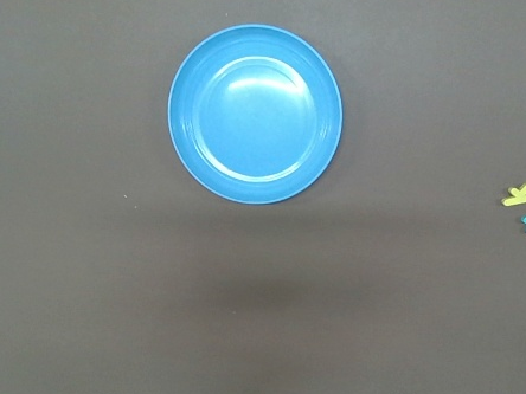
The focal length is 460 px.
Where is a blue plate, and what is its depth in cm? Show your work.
Pixel: (254, 98)
Edge pixels: (255, 25), (255, 202)
Apparent size = 202 − 25 = 177 px
Actual size ≈ 19.7 cm
Distance from the camera = focal length × actual size / apparent size = 460 × 19.7 / 177 = 51.2 cm
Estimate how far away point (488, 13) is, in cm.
50.5
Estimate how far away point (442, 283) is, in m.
0.586
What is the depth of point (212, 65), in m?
0.518
